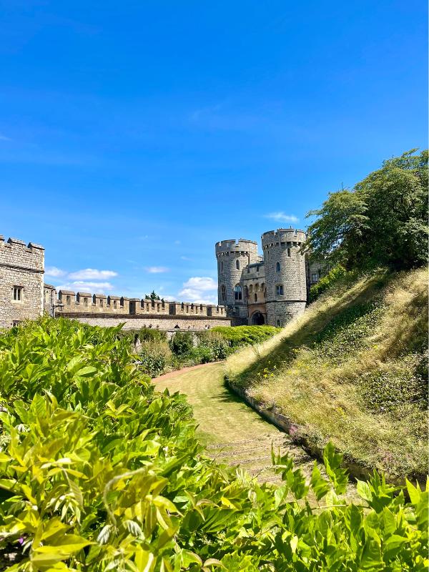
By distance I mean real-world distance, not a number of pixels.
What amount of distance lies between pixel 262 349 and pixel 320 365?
6.76m

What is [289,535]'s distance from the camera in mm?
1401

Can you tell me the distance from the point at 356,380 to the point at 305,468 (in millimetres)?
3941

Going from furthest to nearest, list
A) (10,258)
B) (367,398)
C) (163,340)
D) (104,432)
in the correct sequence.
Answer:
1. (163,340)
2. (10,258)
3. (367,398)
4. (104,432)

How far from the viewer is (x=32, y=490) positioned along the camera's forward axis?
3.81 feet

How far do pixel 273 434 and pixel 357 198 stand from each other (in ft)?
37.0

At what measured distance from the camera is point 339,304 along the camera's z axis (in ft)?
61.6

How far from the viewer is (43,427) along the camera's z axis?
132 cm

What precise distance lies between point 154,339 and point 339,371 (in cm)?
1401

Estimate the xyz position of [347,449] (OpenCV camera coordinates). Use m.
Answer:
(2.71, 3.32, 7.43)

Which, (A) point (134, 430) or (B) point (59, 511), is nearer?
(B) point (59, 511)

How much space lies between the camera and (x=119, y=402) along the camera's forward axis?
2.07 metres

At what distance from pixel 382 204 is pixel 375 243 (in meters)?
1.80

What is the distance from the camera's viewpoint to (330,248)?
17.3 meters

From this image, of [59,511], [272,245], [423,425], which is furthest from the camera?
[272,245]

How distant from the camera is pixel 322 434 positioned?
8.45m

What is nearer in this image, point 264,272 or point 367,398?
point 367,398

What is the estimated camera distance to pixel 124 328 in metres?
25.3

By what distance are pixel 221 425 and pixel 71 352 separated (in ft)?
28.0

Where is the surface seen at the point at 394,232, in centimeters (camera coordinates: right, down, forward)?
(776, -233, 1579)

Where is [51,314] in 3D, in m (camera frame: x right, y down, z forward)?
(-9.72, 1.73, 21.86)

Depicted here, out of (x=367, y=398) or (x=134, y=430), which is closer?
(x=134, y=430)

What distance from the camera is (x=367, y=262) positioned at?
18.0 meters
